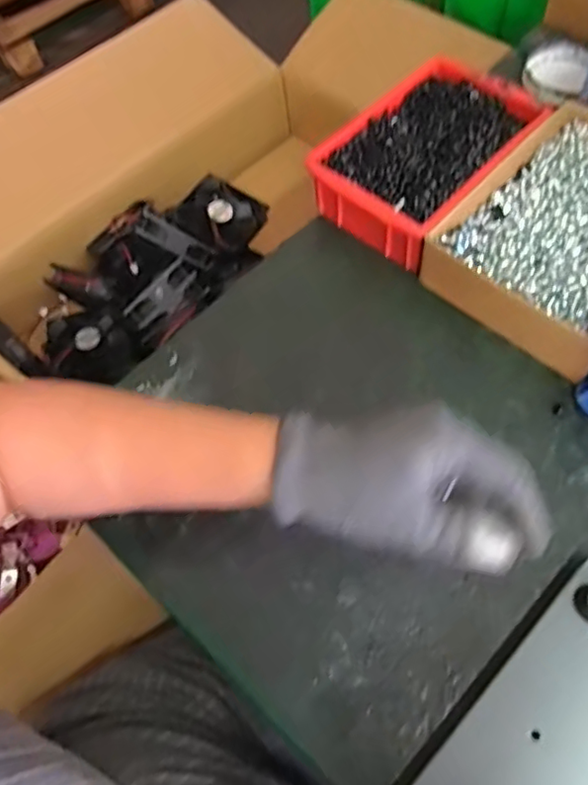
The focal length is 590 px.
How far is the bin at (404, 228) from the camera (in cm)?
53.2
